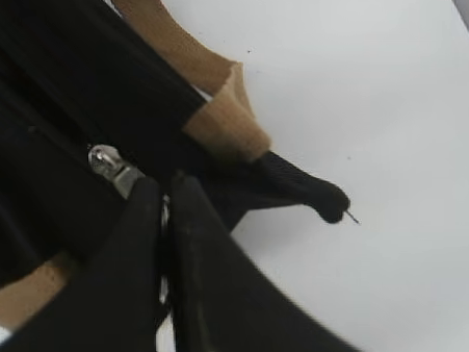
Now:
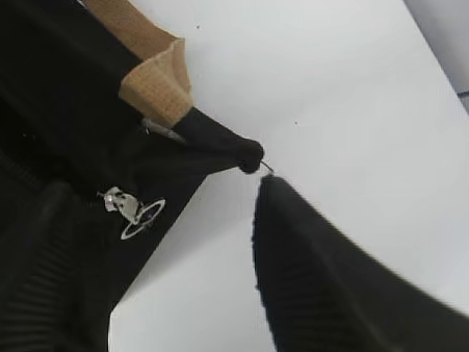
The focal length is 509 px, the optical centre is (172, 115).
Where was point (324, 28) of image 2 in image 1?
[376, 49]
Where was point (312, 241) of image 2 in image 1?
on the gripper
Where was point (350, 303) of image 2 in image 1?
on the gripper
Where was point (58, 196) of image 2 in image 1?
on the gripper
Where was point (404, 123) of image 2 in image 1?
[456, 154]
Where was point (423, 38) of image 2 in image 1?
out of view
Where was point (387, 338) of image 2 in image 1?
on the gripper
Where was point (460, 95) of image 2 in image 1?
out of view
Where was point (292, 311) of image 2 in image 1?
on the gripper
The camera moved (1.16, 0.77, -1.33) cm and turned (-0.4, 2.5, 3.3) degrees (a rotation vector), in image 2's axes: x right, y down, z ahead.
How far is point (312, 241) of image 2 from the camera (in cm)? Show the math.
In image 1: it moves with the camera, so can't triangulate
Depth ≈ 8.9 cm
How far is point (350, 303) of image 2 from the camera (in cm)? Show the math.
In image 1: it moves with the camera, so can't triangulate
Depth ≈ 7.2 cm
